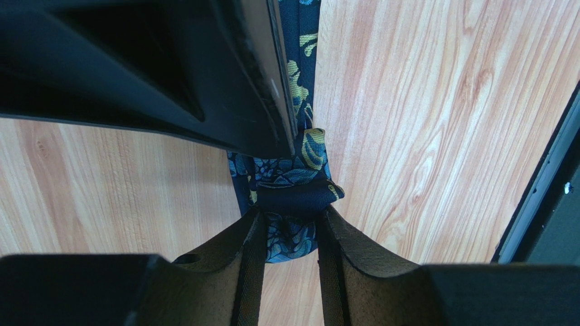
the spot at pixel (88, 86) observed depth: 0.06 metres.
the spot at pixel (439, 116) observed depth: 0.15 metres.
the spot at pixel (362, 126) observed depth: 0.15 metres.
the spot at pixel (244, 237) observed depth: 0.09 metres.
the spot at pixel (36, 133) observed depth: 0.13 metres.
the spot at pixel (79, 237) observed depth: 0.15 metres.
